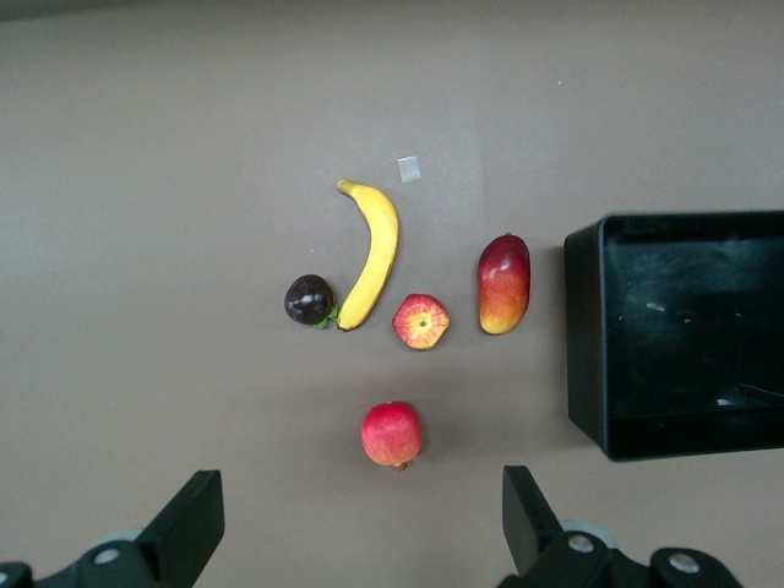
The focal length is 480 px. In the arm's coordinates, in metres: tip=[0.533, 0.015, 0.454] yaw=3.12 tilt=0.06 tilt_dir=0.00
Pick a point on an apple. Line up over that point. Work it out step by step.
Apple: at (420, 322)
Spot straight below the gripper: (407, 321)
Gap right in the picture: about 0.016 m
Gap up in the picture: about -0.002 m
Picture right, in the arm's axes = (cos(yaw), sin(yaw)) = (cos(3.12), sin(3.12)) = (-1.000, 0.022)
Picture up, in the arm's axes = (-sin(yaw), cos(yaw)) = (-0.022, -1.000)
Move = gap right * picture right + gap up * picture up = 0.016 * (-1.000, 0.022) + (-0.002) * (-0.022, -1.000) = (-0.016, 0.002) m
New position = tip + move = (0.533, 0.015) + (-0.016, 0.002) = (0.517, 0.017) m
Distance to move = sqrt((-0.016)^2 + 0.002^2) = 0.016 m
Lined up before the move (within 0.02 m)? 0.016 < 0.02, so yes
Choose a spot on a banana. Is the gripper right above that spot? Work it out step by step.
Banana: at (374, 252)
Spot straight below the gripper: (407, 321)
Gap right in the picture: about -0.040 m
Gap up in the picture: about 0.082 m
Picture right, in the arm's axes = (cos(yaw), sin(yaw)) = (cos(3.12), sin(3.12)) = (-1.000, 0.022)
Picture up, in the arm's axes = (-sin(yaw), cos(yaw)) = (-0.022, -1.000)
Move = gap right * picture right + gap up * picture up = -0.040 * (-1.000, 0.022) + 0.082 * (-0.022, -1.000) = (0.038, -0.083) m
New position = tip + move = (0.533, 0.015) + (0.038, -0.083) = (0.571, -0.068) m
Distance to move = sqrt(0.038^2 + (-0.083)^2) = 0.091 m
Lined up (within 0.02 m)? 0.091 >= 0.02, so no
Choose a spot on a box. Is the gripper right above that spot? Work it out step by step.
Box: at (586, 331)
Spot straight below the gripper: (407, 321)
Gap right in the picture: about 0.198 m
Gap up in the picture: about -0.010 m
Picture right, in the arm's axes = (cos(yaw), sin(yaw)) = (cos(3.12), sin(3.12)) = (-1.000, 0.022)
Picture up, in the arm's axes = (-sin(yaw), cos(yaw)) = (-0.022, -1.000)
Move = gap right * picture right + gap up * picture up = 0.198 * (-1.000, 0.022) + (-0.010) * (-0.022, -1.000) = (-0.198, 0.014) m
New position = tip + move = (0.533, 0.015) + (-0.198, 0.014) = (0.335, 0.029) m
Distance to move = sqrt((-0.198)^2 + 0.014^2) = 0.198 m
Lined up (within 0.02 m)? 0.198 >= 0.02, so no
